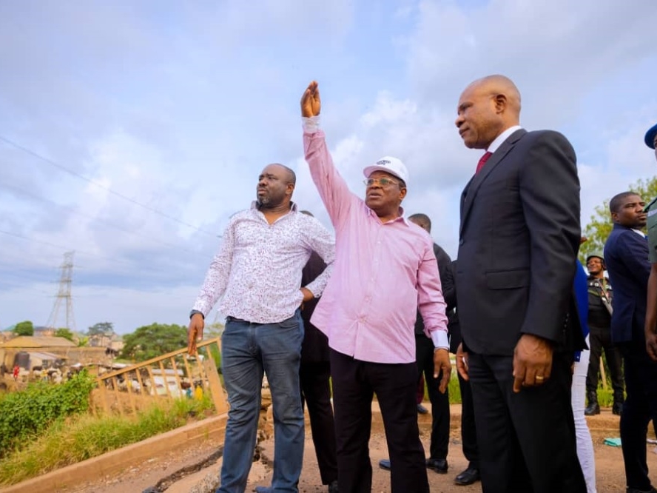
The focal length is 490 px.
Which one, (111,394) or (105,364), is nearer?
(111,394)

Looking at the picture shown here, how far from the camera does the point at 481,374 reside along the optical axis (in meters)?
1.92

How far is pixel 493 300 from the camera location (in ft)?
6.15

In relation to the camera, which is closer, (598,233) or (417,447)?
(417,447)

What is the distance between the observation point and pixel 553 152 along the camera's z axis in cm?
184

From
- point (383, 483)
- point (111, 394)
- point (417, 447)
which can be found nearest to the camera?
point (417, 447)

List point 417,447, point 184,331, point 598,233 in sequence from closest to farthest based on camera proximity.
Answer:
1. point 417,447
2. point 598,233
3. point 184,331

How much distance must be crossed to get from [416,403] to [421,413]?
3.19m

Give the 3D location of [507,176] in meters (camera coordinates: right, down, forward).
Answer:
(0.70, -0.27, 1.92)

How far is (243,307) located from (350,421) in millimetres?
1003

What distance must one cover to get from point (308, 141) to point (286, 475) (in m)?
2.10

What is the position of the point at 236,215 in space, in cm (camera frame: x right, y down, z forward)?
(-67, -22, 354)

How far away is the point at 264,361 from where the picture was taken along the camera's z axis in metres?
3.14

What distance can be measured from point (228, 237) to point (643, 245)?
2871mm

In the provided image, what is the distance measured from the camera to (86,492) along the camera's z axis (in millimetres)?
4770

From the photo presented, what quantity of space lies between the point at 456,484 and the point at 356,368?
1777 millimetres

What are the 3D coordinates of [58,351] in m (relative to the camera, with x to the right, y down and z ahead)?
(-20.17, 7.88, 36.41)

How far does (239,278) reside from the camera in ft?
10.7

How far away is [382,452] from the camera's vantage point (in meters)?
4.84

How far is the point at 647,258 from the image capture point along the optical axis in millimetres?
3281

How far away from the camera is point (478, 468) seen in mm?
3783

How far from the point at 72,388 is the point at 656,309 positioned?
895cm

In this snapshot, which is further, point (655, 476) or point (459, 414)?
point (459, 414)
